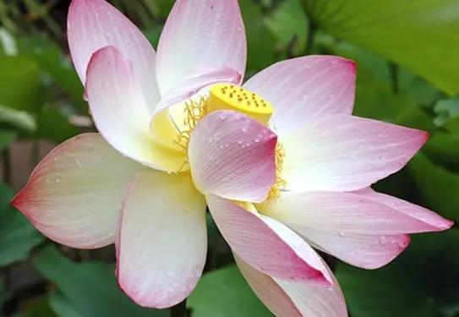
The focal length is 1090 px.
**Question:** Is the white petal located at (x=161, y=238) more than 30 mm wide, edge to edge?
**Answer:** yes

**Question:** The yellow seed pod — real length in mm? Reply in plain English.
**Answer:** Estimated 37 mm.

**Question:** Checking: how far is the yellow seed pod located at (x=239, y=102) from the curled petal located at (x=346, y=226) in mm? Reply in plain English.
**Answer:** Roughly 95 mm in a straight line.

